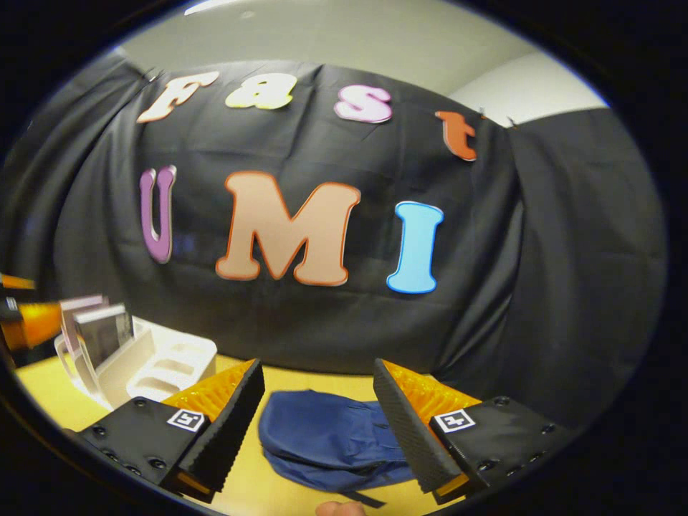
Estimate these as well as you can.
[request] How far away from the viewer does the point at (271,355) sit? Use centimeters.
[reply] 59.8 centimetres
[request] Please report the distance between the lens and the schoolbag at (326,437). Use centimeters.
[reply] 27.9 centimetres
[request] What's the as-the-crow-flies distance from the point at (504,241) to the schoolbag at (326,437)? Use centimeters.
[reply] 80.1 centimetres
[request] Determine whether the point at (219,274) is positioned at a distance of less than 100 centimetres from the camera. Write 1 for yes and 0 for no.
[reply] 1
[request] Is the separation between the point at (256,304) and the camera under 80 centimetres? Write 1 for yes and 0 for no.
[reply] 1
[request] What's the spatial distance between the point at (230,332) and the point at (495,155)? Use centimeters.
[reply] 113.7 centimetres
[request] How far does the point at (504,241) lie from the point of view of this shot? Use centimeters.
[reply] 64.4 centimetres
